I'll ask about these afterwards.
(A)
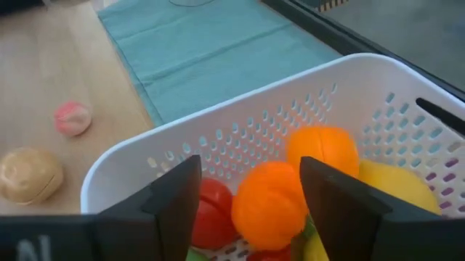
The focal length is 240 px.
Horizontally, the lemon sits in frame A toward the right.
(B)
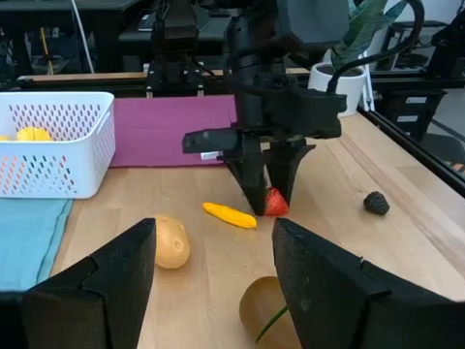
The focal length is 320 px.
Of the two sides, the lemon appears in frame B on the left.
